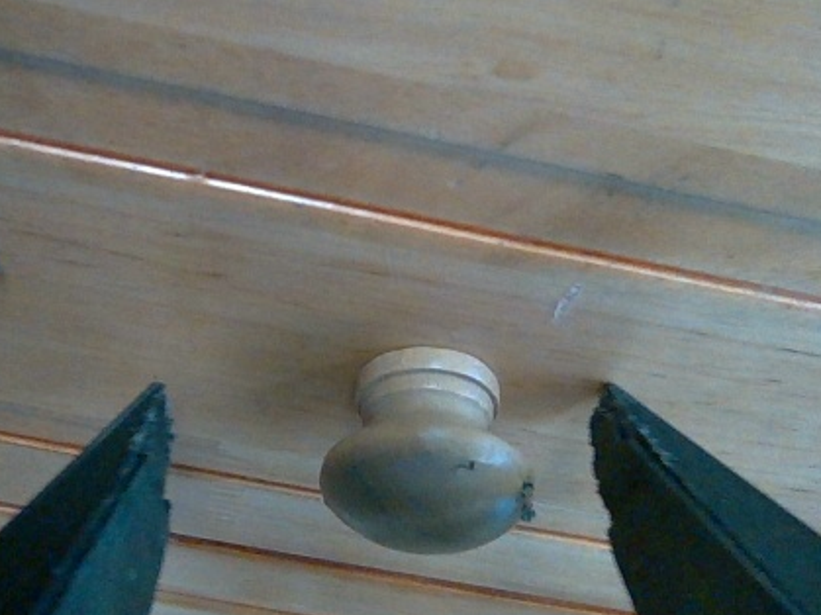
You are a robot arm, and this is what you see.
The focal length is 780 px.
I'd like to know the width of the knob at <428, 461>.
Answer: About 2.2 cm.
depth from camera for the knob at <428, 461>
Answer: Its depth is about 8.7 cm.
